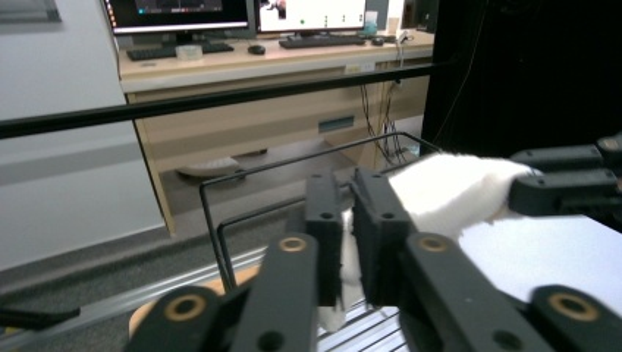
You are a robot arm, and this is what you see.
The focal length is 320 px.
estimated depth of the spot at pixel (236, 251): 1.39m.
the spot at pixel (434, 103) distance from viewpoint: 1.48m.
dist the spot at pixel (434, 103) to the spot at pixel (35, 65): 1.51m.
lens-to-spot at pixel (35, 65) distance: 0.95m.
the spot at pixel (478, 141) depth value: 1.64m.
